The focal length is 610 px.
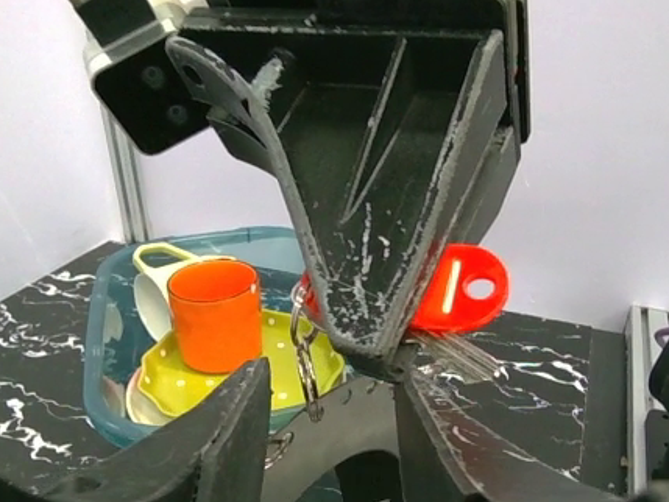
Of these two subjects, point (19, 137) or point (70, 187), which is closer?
point (19, 137)

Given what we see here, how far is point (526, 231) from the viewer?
73.1cm

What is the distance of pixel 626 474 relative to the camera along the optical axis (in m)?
0.495

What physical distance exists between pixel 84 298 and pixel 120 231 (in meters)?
0.213

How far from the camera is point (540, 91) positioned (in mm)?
667

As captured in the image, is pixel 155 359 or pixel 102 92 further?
pixel 155 359

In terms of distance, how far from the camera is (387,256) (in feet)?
0.437

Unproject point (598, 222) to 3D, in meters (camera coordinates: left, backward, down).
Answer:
(-0.302, -0.696, -0.033)

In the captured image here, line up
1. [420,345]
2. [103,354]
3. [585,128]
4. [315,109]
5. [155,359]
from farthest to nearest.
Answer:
[585,128] > [155,359] > [103,354] > [315,109] > [420,345]

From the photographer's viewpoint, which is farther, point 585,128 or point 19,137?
point 19,137

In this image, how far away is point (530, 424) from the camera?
1.787ft

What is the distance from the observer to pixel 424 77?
157 millimetres

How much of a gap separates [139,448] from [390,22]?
0.385 feet

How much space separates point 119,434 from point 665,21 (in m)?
0.615

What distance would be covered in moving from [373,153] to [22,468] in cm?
49.3

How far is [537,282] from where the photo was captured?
0.749m

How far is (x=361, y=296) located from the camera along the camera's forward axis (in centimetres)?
12.9

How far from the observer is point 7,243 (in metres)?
0.775

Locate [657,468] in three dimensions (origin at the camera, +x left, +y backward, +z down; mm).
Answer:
(-256, -462, 172)

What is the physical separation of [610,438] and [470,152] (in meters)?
0.490

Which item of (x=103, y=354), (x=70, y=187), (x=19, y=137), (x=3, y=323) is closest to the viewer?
(x=103, y=354)

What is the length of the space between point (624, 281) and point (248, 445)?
0.695 meters

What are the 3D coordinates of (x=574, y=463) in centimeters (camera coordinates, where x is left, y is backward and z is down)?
(-20.4, -49.8, 18.1)
